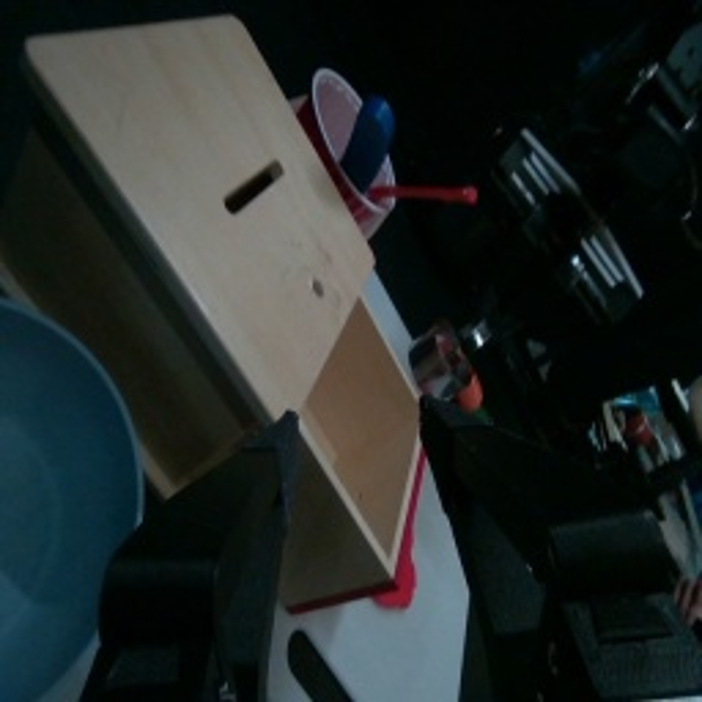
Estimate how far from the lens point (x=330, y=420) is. About 34.7cm.
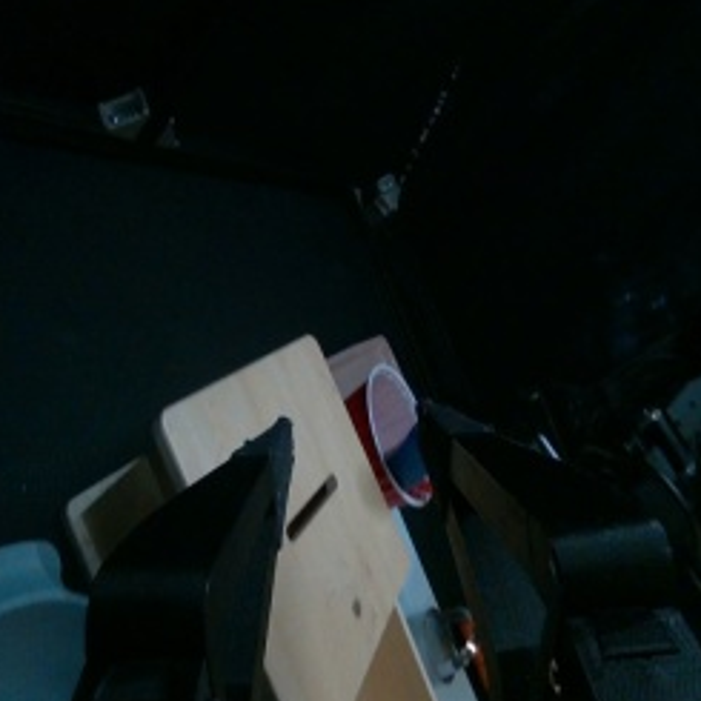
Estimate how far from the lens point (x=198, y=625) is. About 5.9cm.
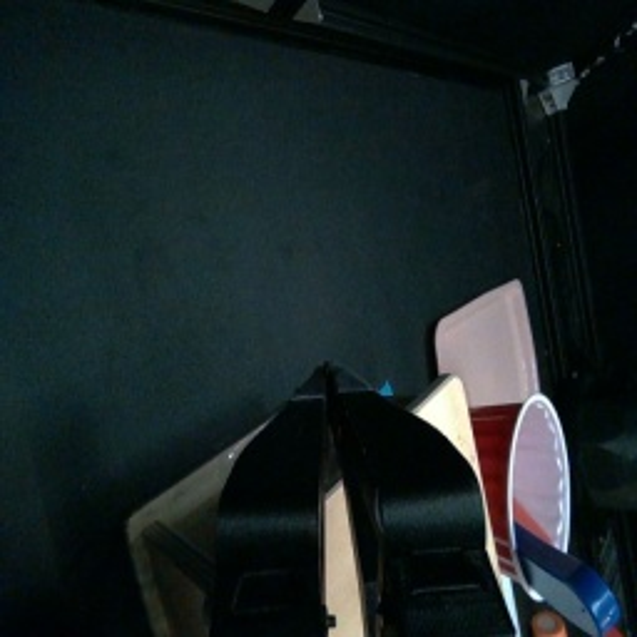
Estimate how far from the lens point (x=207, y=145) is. About 21.4cm.
